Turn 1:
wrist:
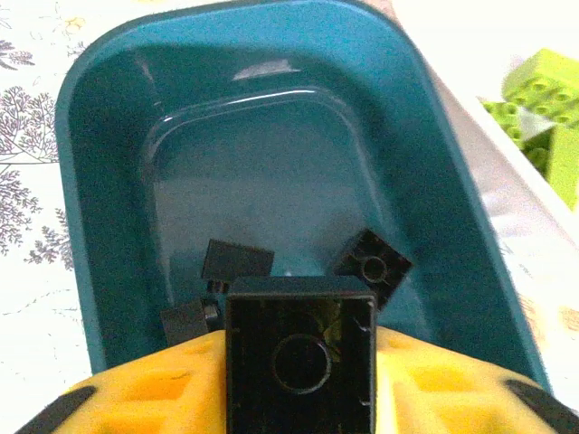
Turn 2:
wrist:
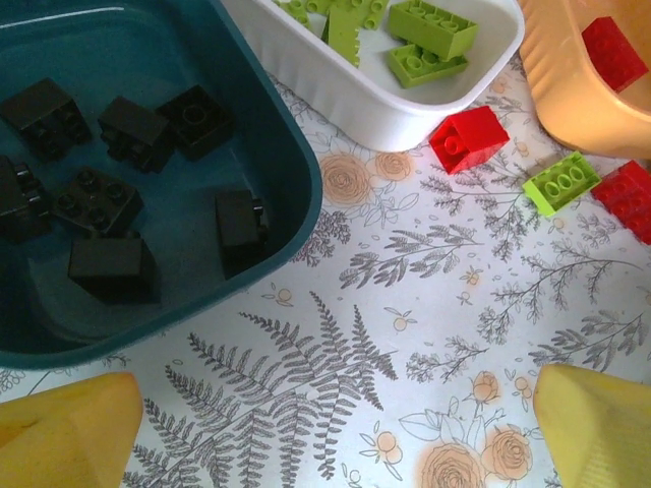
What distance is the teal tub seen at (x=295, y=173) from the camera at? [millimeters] 205 mm.
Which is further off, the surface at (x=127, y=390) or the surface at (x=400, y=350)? The surface at (x=400, y=350).
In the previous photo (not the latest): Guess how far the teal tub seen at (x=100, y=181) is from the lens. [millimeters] 156 mm.
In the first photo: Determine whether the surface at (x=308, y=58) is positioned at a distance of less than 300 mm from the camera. Yes.
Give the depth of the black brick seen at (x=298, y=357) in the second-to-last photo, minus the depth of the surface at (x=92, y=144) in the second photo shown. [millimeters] -154 mm.
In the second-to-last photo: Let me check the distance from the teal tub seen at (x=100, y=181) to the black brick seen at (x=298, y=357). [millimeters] 125 mm.
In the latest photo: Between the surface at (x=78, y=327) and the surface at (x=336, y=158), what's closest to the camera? The surface at (x=78, y=327).
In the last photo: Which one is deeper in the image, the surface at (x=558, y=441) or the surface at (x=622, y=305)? The surface at (x=622, y=305).
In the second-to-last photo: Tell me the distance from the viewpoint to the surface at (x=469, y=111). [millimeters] 164 mm.
